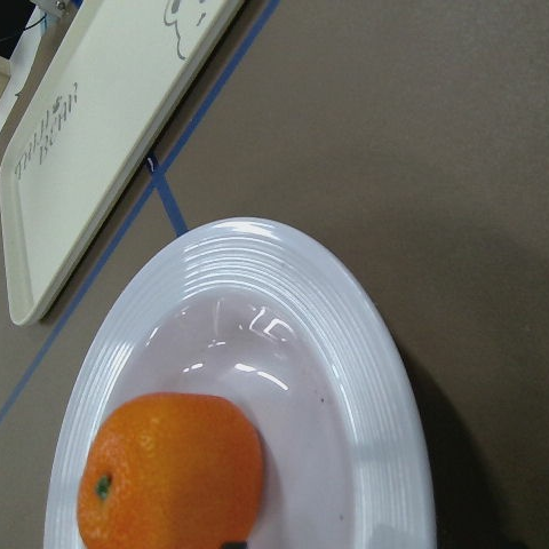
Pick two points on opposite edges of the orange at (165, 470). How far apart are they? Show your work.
Actual size ≈ 6.6 cm
Endpoints: (85, 470), (262, 470)
Size in the image = 262 − 85 = 177 px
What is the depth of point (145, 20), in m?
0.427
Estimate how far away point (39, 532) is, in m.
0.345
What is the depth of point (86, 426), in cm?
26.4
